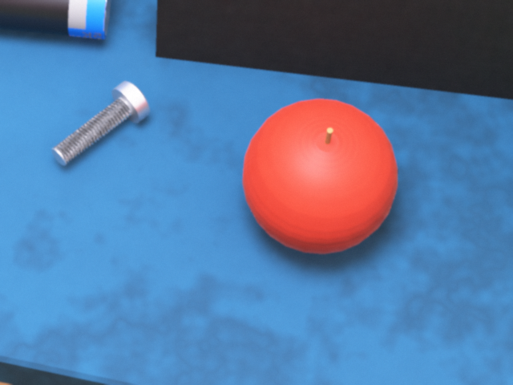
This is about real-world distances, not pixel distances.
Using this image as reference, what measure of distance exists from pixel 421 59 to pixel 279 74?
6.8 centimetres

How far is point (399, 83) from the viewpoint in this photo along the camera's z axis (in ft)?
2.637

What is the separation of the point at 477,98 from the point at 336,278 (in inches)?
4.61

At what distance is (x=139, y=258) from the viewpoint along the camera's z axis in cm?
75.7

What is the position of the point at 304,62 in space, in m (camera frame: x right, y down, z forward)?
(0.022, -0.060, 0.795)

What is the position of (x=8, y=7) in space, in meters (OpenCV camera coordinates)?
(-0.113, -0.084, 0.780)

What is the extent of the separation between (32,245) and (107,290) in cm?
4.0

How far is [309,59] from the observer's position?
2.600 ft

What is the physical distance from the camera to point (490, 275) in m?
0.764

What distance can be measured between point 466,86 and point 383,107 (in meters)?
0.040

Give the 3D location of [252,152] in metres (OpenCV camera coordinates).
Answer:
(-0.002, -0.017, 0.734)

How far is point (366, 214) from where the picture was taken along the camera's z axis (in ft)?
2.374

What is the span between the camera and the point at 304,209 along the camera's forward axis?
717 mm

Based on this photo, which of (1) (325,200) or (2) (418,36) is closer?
(1) (325,200)

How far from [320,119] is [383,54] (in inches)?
2.87

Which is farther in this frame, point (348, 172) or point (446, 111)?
point (446, 111)

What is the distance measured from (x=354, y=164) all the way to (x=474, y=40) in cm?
9.3

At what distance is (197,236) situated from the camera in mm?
763

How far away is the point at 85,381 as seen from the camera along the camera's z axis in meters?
0.733

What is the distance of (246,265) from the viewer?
75.9cm

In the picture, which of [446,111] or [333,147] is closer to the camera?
[333,147]
